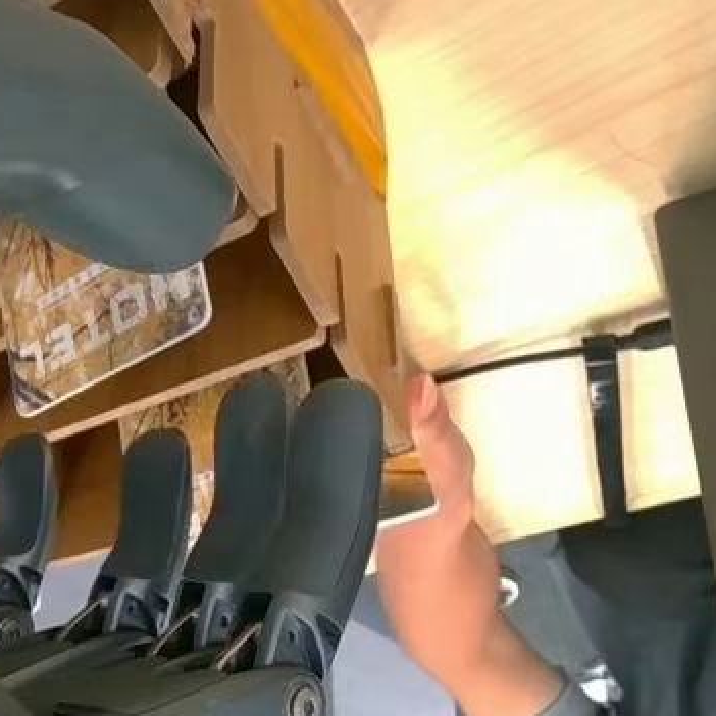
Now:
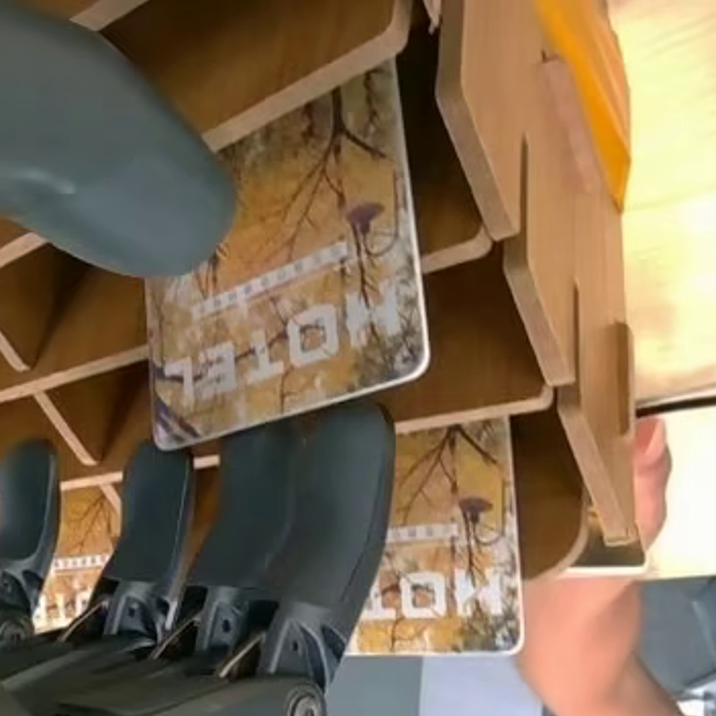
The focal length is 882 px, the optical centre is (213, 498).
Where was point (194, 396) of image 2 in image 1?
[45, 370]
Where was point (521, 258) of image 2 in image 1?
[281, 228]
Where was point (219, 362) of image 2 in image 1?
[61, 339]
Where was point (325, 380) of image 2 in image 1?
[140, 340]
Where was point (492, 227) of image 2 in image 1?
[255, 207]
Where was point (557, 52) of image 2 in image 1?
[307, 80]
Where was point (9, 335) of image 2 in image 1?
out of view
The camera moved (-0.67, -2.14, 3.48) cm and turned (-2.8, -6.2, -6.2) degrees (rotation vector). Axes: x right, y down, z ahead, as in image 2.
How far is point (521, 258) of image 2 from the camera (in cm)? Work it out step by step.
Same point in image 1: (281, 228)
Lens distortion: small
Corrected for the turn = (281, 228) rotated by (2.8, 6.2, 6.2) degrees = (412, 190)
Shift in x = 412 - 521 = -109 px
Pixels from centre = 412 - 213 = 199 px
Depth = (focal length × move right - pixels from centre × move ahead) / shift = (882 × (-0.67) - 199 × 3.48) / (-109) = (-590.94 - 692.52) / (-109) = -1283.46 / (-109) = 11.8 cm
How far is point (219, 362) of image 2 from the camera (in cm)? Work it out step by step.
Same point in image 1: (61, 339)
Lens distortion: small
Corrected for the turn = (61, 339) rotated by (2.8, 6.2, 6.2) degrees = (177, 286)
Shift in y = 286 - 362 = -76 px
Pixels from centre = 286 - 498 = -212 px
Depth = (focal length × move down - pixels from centre × move ahead) / shift = (882 × (-2.14) - (-212) × 3.48) / (-76) = (-1887.48 - (-737.76)) / (-76) = -1149.72 / (-76) = 15.1 cm
